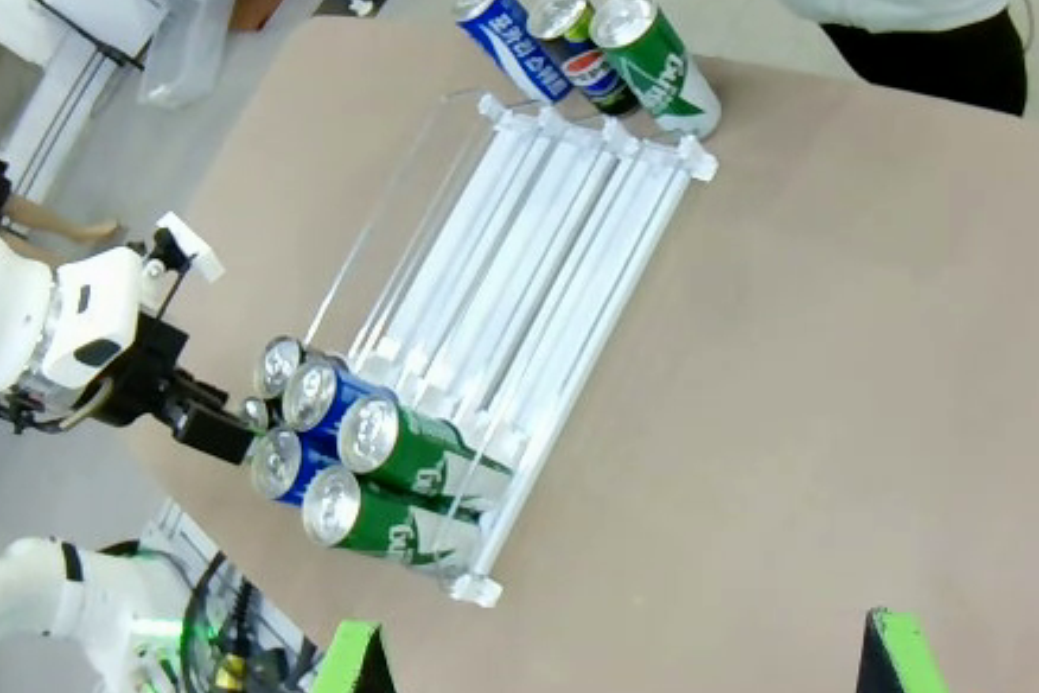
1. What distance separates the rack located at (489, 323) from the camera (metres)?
0.696 m.
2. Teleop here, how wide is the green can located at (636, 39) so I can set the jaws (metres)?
0.049 m.
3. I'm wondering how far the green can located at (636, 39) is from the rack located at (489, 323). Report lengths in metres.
0.261 m.
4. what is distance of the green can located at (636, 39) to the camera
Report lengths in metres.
0.567 m.
